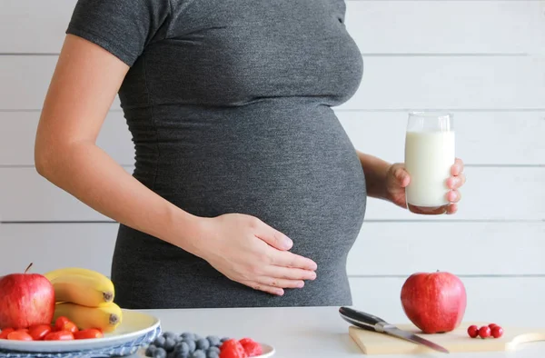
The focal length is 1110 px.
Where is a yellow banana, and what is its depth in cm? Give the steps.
Pixel: (91, 315)
Opposite edges: (54, 311), (122, 319)
Apparent size = √((122 − 54)² + (319 − 311)²) = 68 px
Real size ≈ 7.9 cm
Depth = focal length × real size ÷ apparent size = 1110 × 7.9 ÷ 68 = 129.0 cm
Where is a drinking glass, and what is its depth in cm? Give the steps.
Pixel: (429, 161)
Opposite edges: (426, 214), (431, 112)
Apparent size = √((431 − 426)² + (214 − 112)²) = 102 px
Real size ≈ 15.5 cm
Depth = focal length × real size ÷ apparent size = 1110 × 15.5 ÷ 102 = 168.7 cm
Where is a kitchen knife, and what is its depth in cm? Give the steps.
Pixel: (383, 327)
Opposite edges: (339, 311), (448, 351)
Apparent size = √((448 − 339)² + (351 − 311)²) = 116 px
Real size ≈ 14.6 cm
Depth = focal length × real size ÷ apparent size = 1110 × 14.6 ÷ 116 = 139.7 cm
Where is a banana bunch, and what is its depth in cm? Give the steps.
Pixel: (84, 298)
Opposite edges: (48, 272), (119, 323)
Apparent size = √((119 − 48)² + (323 − 272)²) = 87 px
Real size ≈ 10.3 cm
Depth = focal length × real size ÷ apparent size = 1110 × 10.3 ÷ 87 = 131.4 cm
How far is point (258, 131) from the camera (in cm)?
168.8
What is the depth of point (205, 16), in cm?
166.8
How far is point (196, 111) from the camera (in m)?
1.698
